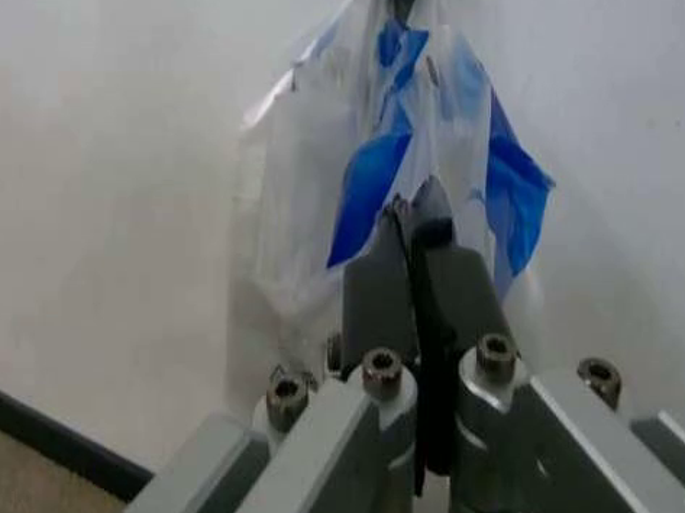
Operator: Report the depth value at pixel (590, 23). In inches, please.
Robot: It's 15.2in away.
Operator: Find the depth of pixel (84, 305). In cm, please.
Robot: 66.4cm, roughly.
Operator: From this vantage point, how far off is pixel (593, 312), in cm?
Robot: Looks like 41.9cm.
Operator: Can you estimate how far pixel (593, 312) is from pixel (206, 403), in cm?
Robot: I get 45.2cm.
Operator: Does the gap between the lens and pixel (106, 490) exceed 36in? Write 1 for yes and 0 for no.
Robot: 0
